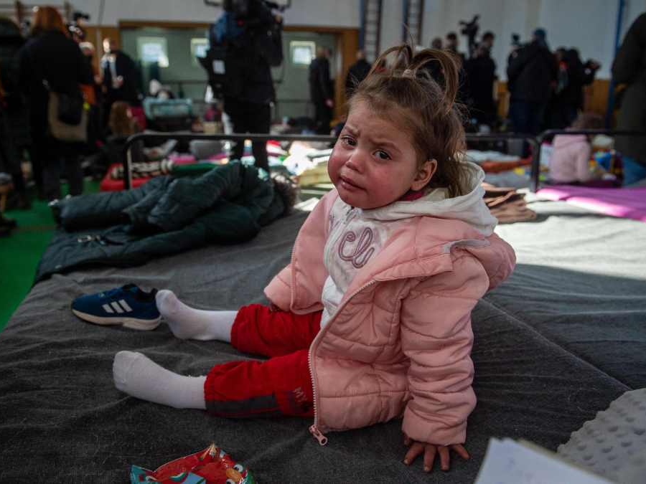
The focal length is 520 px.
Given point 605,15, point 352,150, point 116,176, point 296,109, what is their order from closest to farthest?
1. point 352,150
2. point 116,176
3. point 605,15
4. point 296,109

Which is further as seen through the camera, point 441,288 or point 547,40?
point 547,40

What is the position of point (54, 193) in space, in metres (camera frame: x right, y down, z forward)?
(-2.09, -0.37, 4.03)

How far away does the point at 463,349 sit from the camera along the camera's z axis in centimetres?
96

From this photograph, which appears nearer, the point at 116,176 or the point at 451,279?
the point at 451,279

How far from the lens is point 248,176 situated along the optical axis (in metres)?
2.50

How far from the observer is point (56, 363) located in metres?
1.26

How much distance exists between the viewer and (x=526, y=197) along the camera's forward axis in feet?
10.3

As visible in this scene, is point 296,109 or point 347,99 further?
point 296,109

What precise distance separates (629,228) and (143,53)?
9.46 meters

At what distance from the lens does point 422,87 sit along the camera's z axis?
1.04 m

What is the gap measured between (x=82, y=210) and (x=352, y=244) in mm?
1819

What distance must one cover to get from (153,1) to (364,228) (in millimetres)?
9750

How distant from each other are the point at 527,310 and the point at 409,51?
80cm

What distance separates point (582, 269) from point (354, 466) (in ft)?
4.32

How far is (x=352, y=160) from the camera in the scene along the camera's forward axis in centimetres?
102

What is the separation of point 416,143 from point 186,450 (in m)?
0.75

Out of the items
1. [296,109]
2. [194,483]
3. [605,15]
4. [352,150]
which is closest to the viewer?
[194,483]

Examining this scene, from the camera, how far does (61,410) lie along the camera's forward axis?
109 centimetres

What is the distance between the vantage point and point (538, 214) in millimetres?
2722

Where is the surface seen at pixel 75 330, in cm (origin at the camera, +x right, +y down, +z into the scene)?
(-69, 25, 145)

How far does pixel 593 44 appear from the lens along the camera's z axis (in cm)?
850

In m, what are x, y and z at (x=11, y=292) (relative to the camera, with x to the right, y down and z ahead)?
(-1.51, 0.24, 2.51)
